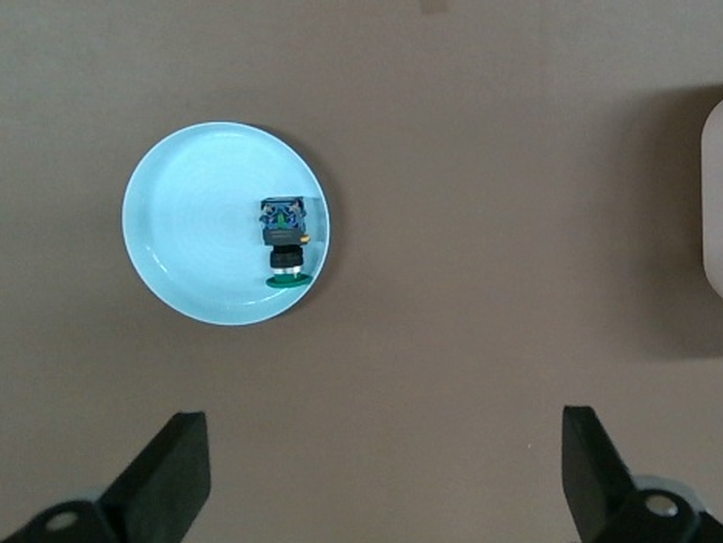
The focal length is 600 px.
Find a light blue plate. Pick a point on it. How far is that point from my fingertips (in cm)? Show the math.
Where the fingertips would meet: at (389, 418), depth: about 16.4 cm
Light blue plate: at (196, 248), depth: about 55.2 cm
Ahead = object depth - fingertip depth = 55.2 - 16.4 = 38.8 cm
Right of the fingertips: about -20.2 cm
Down from the fingertips: about -1.0 cm
Straight-line distance = sqrt(ahead^2 + right^2 + down^2) = sqrt(38.8^2 + (-20.2)^2 + (-1.0)^2) = 43.8 cm
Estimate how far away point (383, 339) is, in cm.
56.7
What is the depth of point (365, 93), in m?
0.53
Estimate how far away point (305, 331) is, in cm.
56.6
